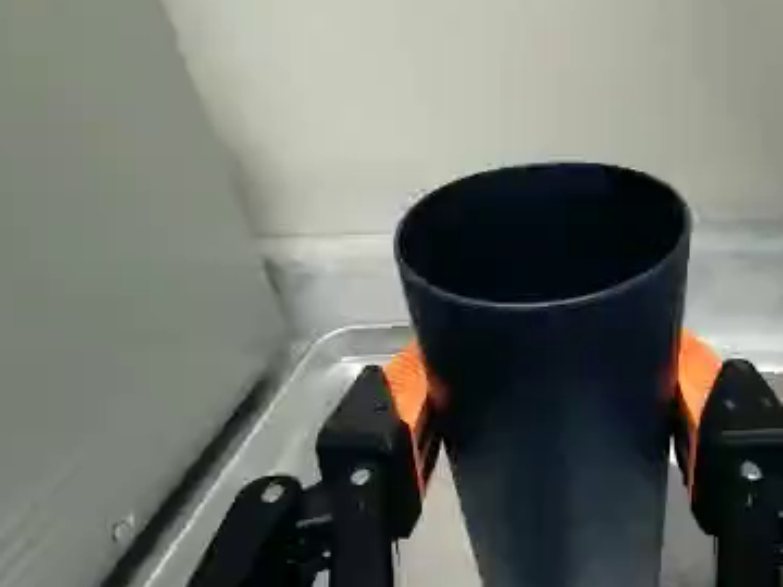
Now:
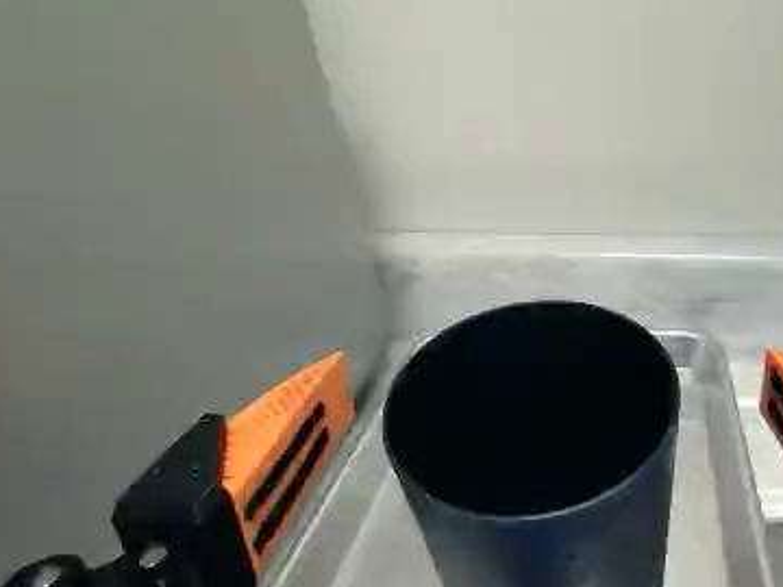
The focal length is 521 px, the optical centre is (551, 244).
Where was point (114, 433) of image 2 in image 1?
out of view
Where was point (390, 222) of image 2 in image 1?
[274, 228]
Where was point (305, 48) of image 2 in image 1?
[177, 71]
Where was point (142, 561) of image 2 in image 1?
on the gripper
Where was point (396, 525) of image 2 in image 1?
hidden
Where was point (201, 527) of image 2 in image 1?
on the gripper
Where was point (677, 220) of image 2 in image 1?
hidden
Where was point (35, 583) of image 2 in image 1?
on the gripper
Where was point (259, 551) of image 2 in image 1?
on the gripper
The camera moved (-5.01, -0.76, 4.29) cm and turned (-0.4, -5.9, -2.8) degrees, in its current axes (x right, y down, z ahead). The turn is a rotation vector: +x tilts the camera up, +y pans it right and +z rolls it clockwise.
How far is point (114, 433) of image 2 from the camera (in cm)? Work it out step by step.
Same point in image 1: out of view, so can't triangulate
Depth by eye ≈ 19.2 cm
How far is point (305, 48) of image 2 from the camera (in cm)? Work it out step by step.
Same point in image 1: (177, 71)
Lens distortion: small
With the camera's turn undone = (177, 71) rotated by (0.4, 5.9, 2.8) degrees = (260, 62)
Parallax in x = 260 - 305 = -45 px
Pixels from centre = 260 - 551 = -291 px
Depth = (focal length · move right - pixels from centre · move ahead) / parallax = (521 · (-5.01) - (-291) · 4.29) / (-45) = (-2610.21 - (-1248.39)) / (-45) = -1361.82 / (-45) = 30.3 cm
